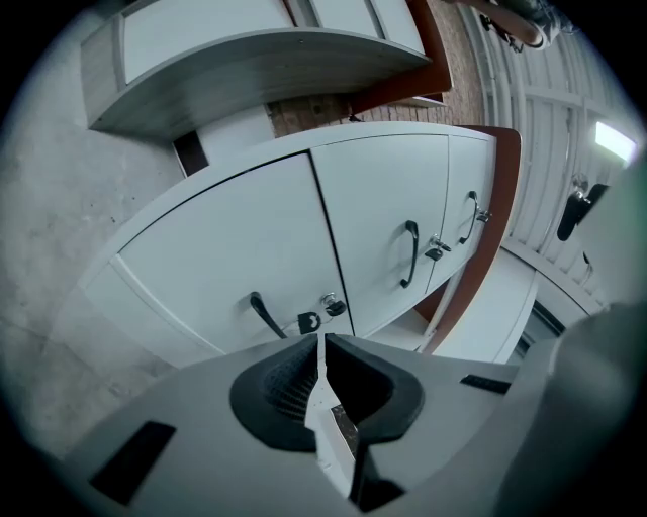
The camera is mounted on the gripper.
> Does the surface at <280, 189> lie farther from the camera than the bottom drawer handle at <266, 315>?
no
> Where along the depth axis is the surface at <202, 287>, counting from the camera (mm)?
110 millimetres
> What depth would a depth sensor at the camera report for the surface at <226, 208> (mm)?
92 millimetres
> What is the distance between the camera and the surface at <402, 227> (mm)?
163 millimetres
> What's the 3D distance the surface at <335, 200> to the bottom drawer handle at <266, 315> (mm)?
119 millimetres
